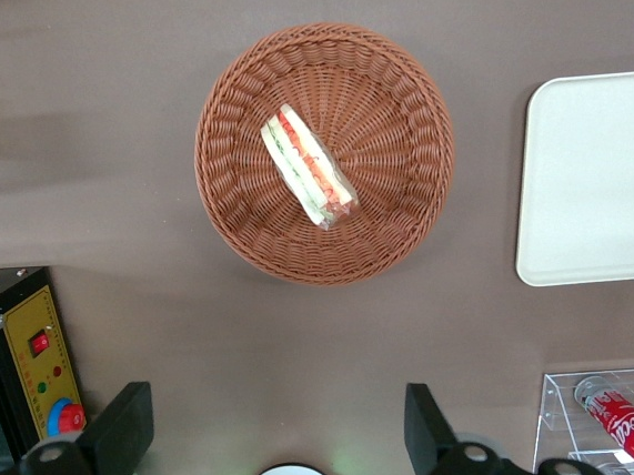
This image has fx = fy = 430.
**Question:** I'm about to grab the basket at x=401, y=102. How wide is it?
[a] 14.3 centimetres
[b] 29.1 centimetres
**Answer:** b

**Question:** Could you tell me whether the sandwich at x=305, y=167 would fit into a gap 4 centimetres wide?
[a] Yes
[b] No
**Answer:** b

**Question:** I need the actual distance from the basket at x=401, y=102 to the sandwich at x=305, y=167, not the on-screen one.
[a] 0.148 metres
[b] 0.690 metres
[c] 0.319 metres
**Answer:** a

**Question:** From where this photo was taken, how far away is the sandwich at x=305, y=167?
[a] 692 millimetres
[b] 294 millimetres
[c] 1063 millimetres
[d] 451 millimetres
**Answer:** d

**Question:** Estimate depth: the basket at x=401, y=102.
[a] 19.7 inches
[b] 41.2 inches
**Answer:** a

